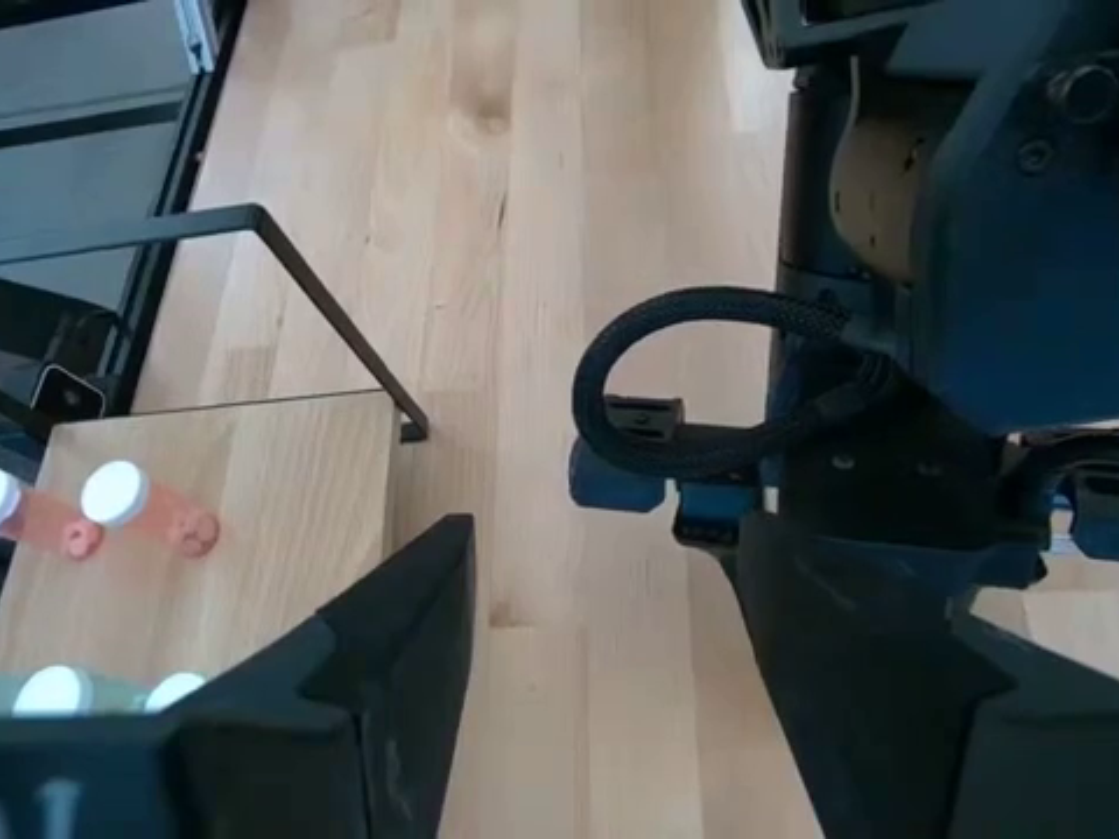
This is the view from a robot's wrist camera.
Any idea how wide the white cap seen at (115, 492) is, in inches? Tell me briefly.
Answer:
The true width of the white cap seen at (115, 492) is 1.1 inches.
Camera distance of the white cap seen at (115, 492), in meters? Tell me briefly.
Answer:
From the viewpoint of this photo, the white cap seen at (115, 492) is 0.307 meters away.
